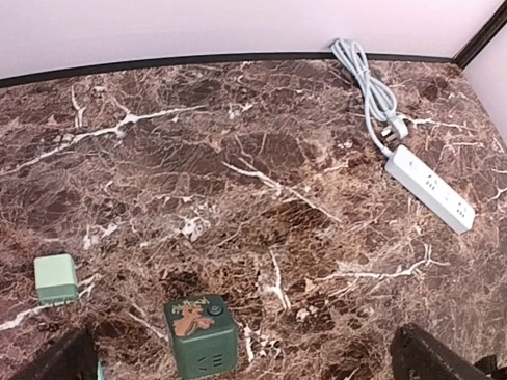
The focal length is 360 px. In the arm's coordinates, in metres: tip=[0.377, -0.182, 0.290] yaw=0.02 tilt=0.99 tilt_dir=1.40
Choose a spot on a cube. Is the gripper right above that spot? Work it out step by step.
Cube: pixel (56, 281)
Going straight down, the gripper lands at: (176, 353)
Error right in the picture ≈ -0.120 m
Error up in the picture ≈ 0.057 m
Picture right, in the arm's axes = (cos(yaw), sin(yaw)) = (cos(0.02), sin(0.02)) = (1.000, 0.020)
Picture up, in the arm's axes = (-sin(yaw), cos(yaw)) = (-0.020, 1.000)
Move = error right * picture right + error up * picture up = -0.120 * (1.000, 0.020) + 0.057 * (-0.020, 1.000) = (-0.121, 0.055) m
New position = tip + move = (0.377, -0.182) + (-0.121, 0.055) = (0.256, -0.127) m
Length of the move = sqrt((-0.121)^2 + 0.055^2) = 0.133 m
Lined up (within 0.02 m)? 0.133 >= 0.02, so no
